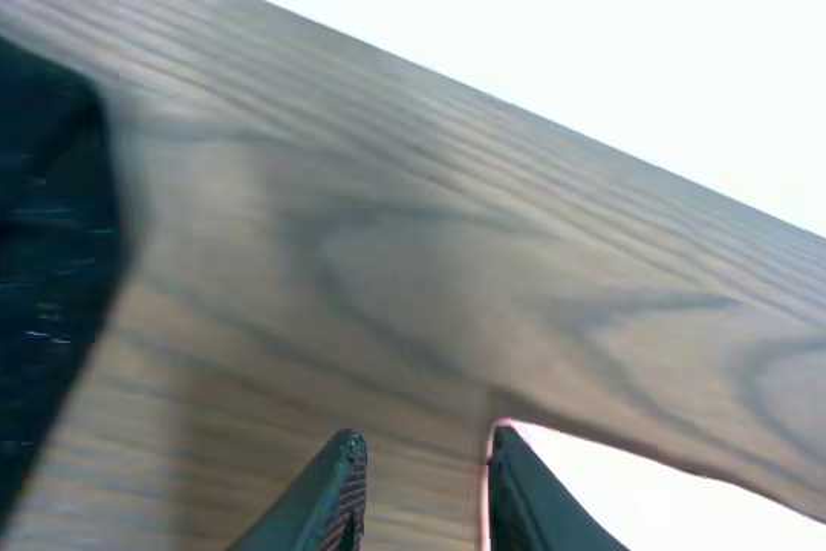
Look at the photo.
From the fingertips, how far forward (along the gripper axis) is the black cloth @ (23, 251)? Tell me briefly.
Estimated 1.6 inches.
State the lateral offset of the black cloth with respect to the gripper tips. Tell me briefly.
It comes to 3.8 inches to the left.
vertical distance from gripper axis to the black cloth (end-effector frame)? Tell me briefly.
0.9 inches up relative to the gripper axis.
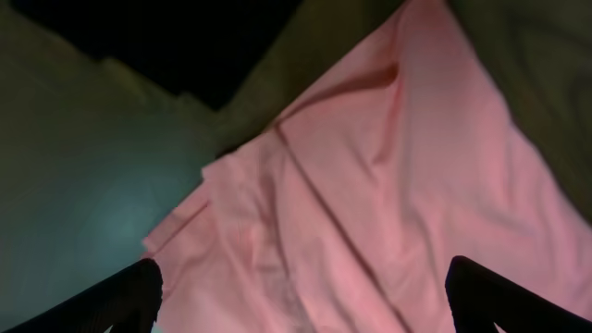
From the fingertips, how far forward (along the gripper axis) is the black cloth @ (194, 43)? Tell me briefly.
Estimated 6.7 inches.
State the lateral offset of the black cloth @ (194, 43) with respect to the gripper tips. Tell me briefly.
It comes to 3.0 inches to the left.
vertical distance from gripper axis to the black cloth @ (194, 43) (end-effector frame)? Tell me briefly.
2.2 inches up relative to the gripper axis.
